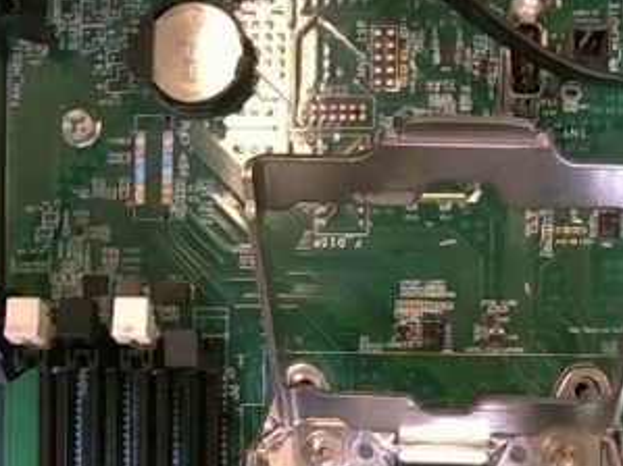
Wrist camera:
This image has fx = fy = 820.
How far from the hinged load plate located at (465, 169) is the socket located at (438, 458)? I need it in meters. Just the number. -> 0.063
whats closer to the camera the hinged load plate or the green motherboard -> hinged load plate
How far into the scene is the coin battery, counting from the camera? I need it in meters. Just the number. -> 0.161
Grasp planning: width of the coin battery? I need it in meters. Just the number. -> 0.021
